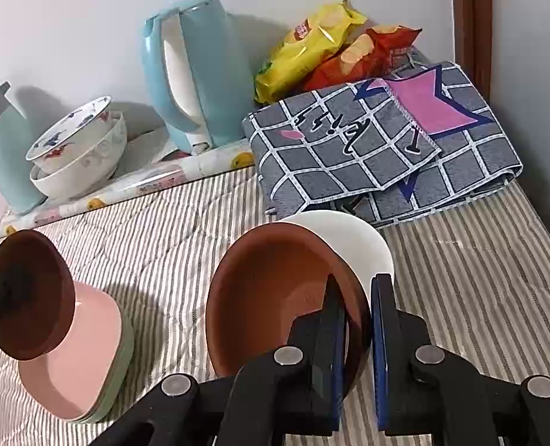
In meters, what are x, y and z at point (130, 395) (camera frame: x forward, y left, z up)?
(0.300, 0.147, -0.163)

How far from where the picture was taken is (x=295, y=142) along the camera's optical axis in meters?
0.379

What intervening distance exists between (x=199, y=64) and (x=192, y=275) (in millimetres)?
253

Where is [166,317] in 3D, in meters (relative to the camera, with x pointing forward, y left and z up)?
(0.348, 0.113, -0.095)

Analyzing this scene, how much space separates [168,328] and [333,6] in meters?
0.449

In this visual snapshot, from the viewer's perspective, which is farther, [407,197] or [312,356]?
[407,197]

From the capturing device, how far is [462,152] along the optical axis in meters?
0.323

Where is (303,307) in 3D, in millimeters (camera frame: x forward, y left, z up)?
(140, -10, -33)

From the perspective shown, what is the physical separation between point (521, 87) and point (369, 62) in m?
0.265

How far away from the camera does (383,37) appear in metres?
0.383

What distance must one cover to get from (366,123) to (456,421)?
1.172 ft

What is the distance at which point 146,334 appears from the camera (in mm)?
342

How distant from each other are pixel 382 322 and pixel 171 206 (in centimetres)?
40.6

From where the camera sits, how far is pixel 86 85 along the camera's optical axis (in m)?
0.573

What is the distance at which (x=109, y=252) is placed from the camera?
0.441 meters

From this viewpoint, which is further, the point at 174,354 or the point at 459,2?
the point at 459,2

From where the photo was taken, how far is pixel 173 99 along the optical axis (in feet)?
1.260

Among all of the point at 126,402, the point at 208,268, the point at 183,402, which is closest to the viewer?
the point at 183,402

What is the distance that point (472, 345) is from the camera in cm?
23.9

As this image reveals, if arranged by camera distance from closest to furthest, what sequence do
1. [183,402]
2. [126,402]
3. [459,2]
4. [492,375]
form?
[183,402] → [492,375] → [126,402] → [459,2]

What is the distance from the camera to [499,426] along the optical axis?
58mm

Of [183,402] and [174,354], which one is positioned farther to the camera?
[174,354]

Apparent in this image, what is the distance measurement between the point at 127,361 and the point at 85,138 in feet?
1.102
